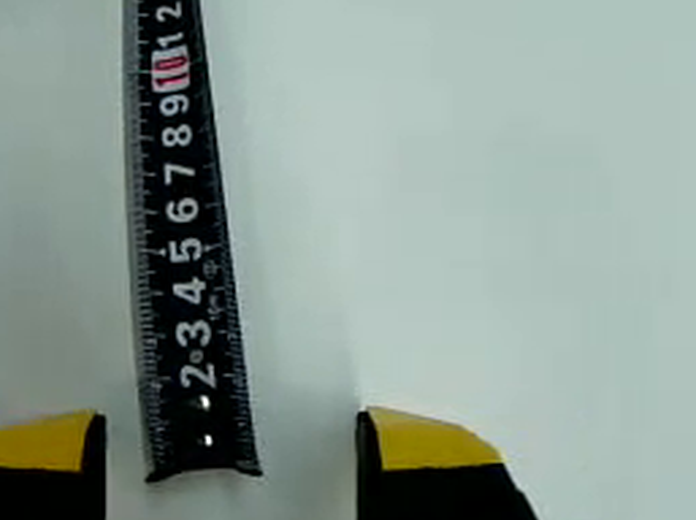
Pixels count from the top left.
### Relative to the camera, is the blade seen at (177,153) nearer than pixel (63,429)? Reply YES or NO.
NO

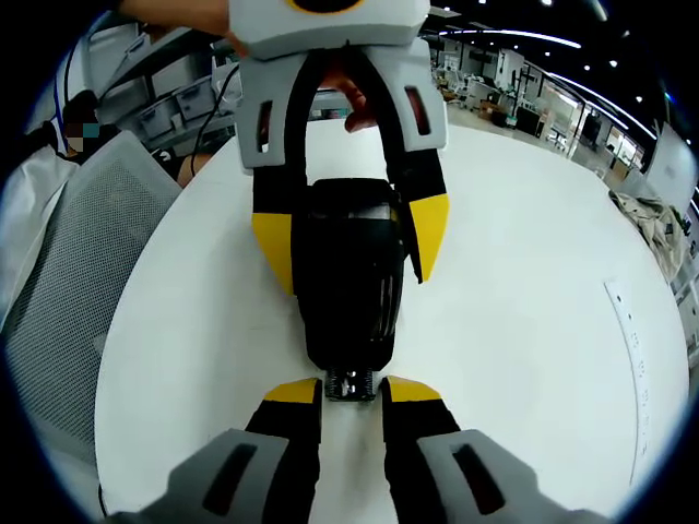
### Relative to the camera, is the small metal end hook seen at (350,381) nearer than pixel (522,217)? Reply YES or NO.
YES

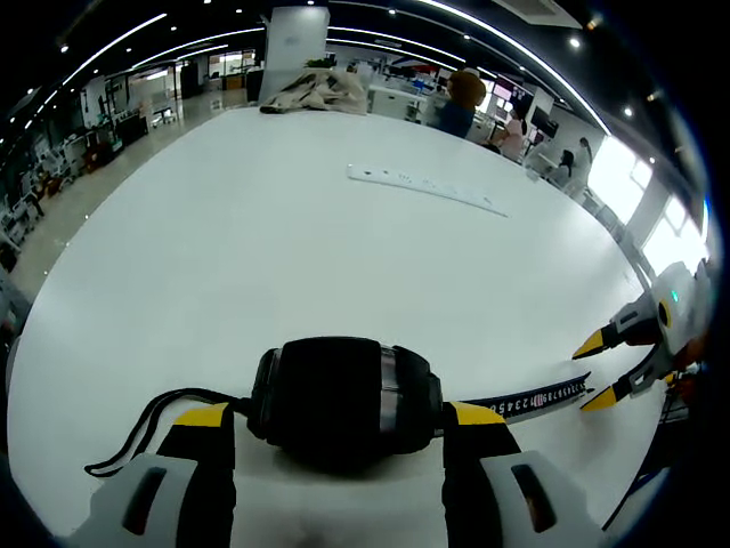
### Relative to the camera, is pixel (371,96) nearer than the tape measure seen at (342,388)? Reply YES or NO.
NO

